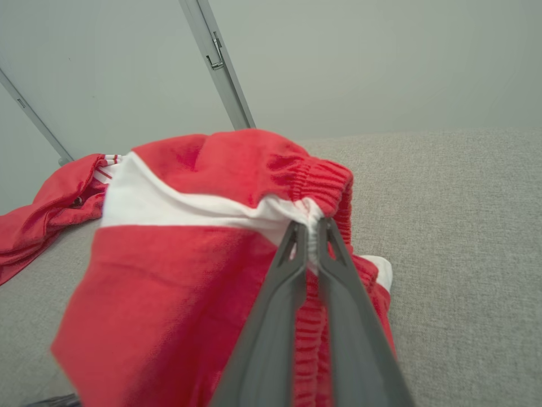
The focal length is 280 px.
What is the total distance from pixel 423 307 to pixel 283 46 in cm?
60.6

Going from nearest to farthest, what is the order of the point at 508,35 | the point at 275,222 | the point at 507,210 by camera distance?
the point at 275,222 < the point at 507,210 < the point at 508,35

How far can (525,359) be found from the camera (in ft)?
0.367

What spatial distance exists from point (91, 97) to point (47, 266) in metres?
0.831

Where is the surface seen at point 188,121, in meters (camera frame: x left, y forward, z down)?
(0.236, 0.844, -0.239)

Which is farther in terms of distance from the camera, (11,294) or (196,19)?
(196,19)

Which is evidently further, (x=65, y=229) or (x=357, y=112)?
(x=357, y=112)

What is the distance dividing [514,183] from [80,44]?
3.424 ft

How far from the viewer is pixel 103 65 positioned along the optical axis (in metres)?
0.837

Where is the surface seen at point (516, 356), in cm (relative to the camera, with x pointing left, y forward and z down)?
(-11.3, 11.4, 7.1)

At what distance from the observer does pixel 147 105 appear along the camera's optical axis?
0.870 metres

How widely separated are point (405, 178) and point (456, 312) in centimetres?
12.6

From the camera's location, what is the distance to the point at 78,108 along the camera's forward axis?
101.2 cm

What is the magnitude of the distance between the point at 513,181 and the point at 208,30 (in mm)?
671

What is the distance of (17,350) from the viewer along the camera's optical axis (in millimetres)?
235

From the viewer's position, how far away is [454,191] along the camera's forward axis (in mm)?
202

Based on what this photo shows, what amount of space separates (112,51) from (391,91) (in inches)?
28.96

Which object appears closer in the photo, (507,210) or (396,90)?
(507,210)

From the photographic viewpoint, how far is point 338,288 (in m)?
0.070

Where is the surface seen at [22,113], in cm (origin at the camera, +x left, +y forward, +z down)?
(94.0, 112.7, -34.0)

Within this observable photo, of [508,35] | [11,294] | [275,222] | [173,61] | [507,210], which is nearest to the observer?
[275,222]

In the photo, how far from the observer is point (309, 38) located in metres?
0.568

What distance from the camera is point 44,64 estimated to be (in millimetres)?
932
